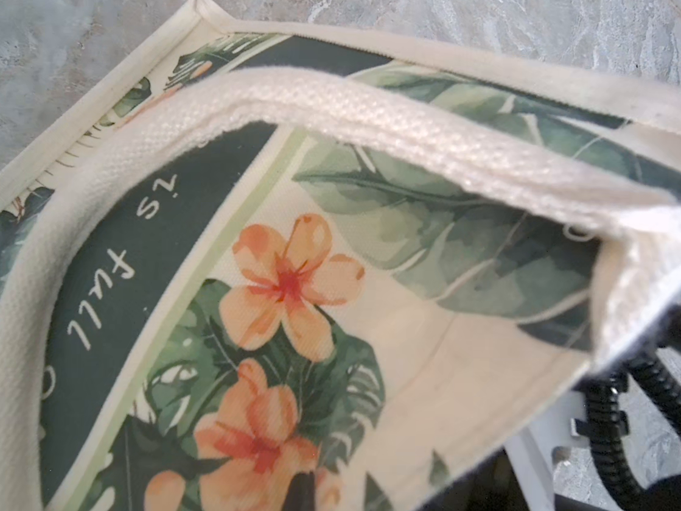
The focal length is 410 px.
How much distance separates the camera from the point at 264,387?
0.417ft

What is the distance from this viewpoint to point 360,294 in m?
0.13

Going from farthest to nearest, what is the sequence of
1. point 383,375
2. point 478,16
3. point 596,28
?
point 596,28
point 478,16
point 383,375

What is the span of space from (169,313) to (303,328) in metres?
0.05

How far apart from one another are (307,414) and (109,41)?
317 mm

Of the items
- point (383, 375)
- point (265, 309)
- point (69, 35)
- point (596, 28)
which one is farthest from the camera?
point (596, 28)

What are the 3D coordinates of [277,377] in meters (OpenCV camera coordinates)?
(-0.020, 0.036, 0.128)

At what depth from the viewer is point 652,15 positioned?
47.2 cm

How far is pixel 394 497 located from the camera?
0.297ft

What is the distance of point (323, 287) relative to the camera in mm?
135

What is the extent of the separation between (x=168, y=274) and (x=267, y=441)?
7.1 cm

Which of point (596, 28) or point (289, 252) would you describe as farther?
point (596, 28)

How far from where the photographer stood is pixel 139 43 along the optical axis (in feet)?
1.01

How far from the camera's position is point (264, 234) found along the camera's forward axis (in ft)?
0.48

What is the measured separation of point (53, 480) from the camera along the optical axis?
0.14 meters

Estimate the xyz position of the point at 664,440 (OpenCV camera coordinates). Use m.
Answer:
(0.313, 0.167, 0.411)

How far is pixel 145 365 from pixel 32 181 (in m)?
0.21

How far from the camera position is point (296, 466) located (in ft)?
0.37

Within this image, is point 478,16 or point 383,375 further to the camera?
point 478,16

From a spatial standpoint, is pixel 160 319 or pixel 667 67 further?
pixel 667 67

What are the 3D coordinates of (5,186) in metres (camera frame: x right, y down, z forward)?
(-0.226, -0.044, 0.265)

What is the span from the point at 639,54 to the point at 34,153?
58.7 cm

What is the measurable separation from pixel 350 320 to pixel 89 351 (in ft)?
0.35
